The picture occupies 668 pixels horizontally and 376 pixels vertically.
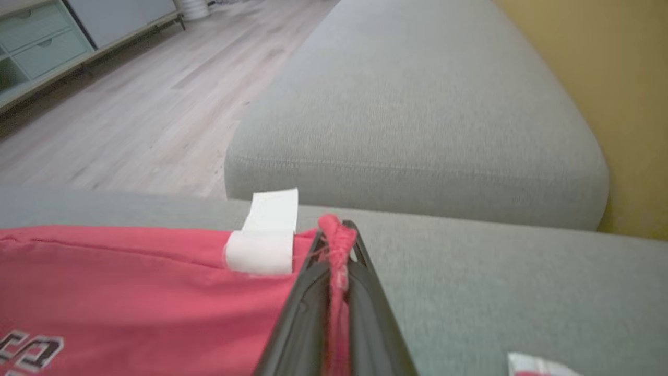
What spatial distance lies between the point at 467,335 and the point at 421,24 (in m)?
0.667

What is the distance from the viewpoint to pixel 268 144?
14.91 inches

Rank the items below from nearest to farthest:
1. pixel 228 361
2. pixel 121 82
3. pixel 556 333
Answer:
pixel 228 361, pixel 556 333, pixel 121 82

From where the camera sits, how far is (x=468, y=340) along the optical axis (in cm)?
15.7

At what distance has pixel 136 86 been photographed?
1.536 m

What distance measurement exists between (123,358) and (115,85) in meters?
2.113

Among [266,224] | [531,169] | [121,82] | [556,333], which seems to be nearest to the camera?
[556,333]

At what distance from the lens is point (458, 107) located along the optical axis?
0.358 m

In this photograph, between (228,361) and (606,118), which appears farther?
(606,118)

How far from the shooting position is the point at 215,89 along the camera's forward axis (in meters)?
1.362

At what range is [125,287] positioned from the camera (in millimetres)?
168

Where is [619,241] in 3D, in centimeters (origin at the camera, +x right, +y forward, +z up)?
(25.6, 22.0, -2.9)

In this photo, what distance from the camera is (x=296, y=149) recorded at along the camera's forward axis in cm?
36.5

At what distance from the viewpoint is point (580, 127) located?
0.335 metres

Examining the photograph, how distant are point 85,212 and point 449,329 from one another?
38.6cm

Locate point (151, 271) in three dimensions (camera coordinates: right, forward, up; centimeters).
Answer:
(-12.3, 17.1, -4.2)

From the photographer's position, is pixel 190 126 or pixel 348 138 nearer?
pixel 348 138

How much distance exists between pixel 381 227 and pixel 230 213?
0.156 metres

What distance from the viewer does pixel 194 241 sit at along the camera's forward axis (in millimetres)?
184

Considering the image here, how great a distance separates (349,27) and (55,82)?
2.451m

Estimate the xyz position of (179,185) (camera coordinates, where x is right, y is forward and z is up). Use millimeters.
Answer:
(-533, 876, 80)

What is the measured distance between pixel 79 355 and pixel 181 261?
3.22 inches

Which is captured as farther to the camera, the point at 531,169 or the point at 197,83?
the point at 197,83
